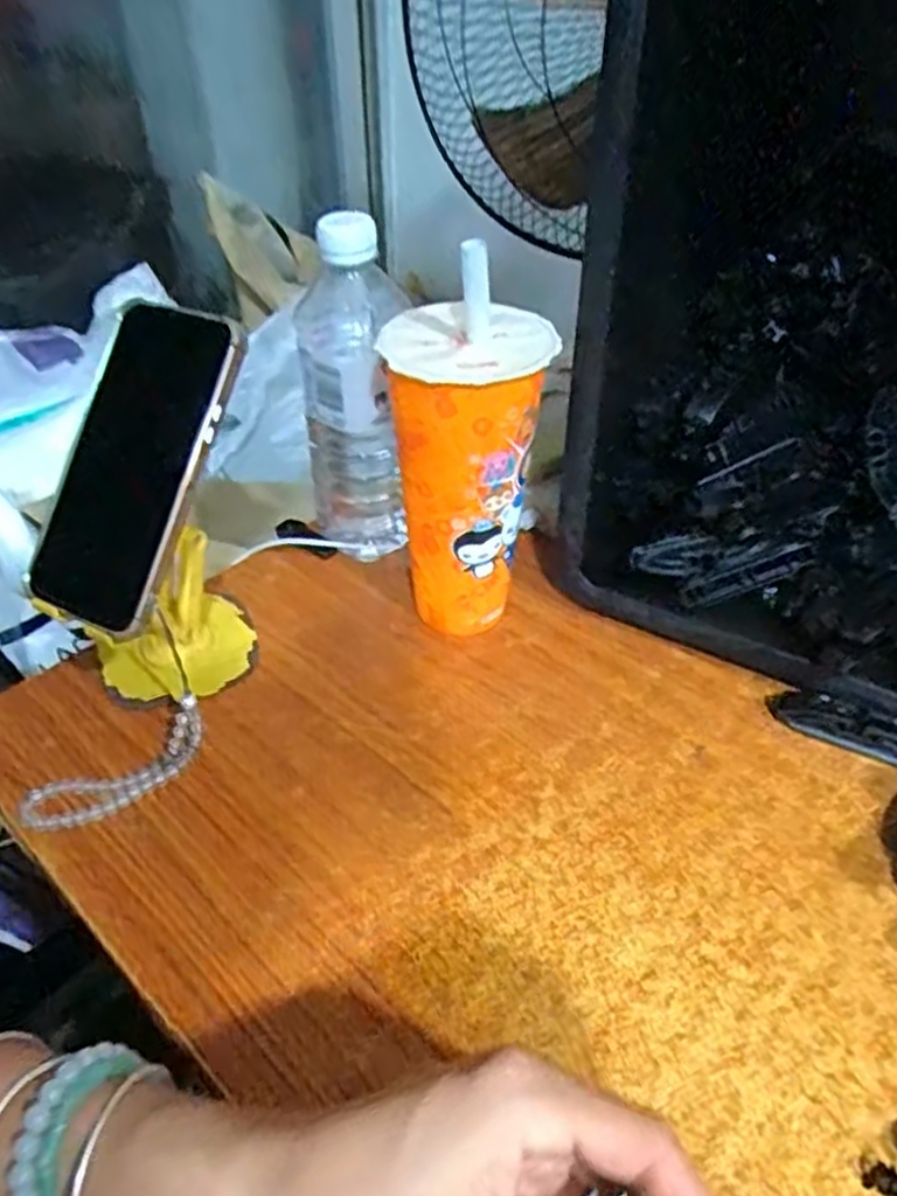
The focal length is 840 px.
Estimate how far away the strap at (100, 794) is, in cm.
42.9
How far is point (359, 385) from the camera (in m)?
0.49
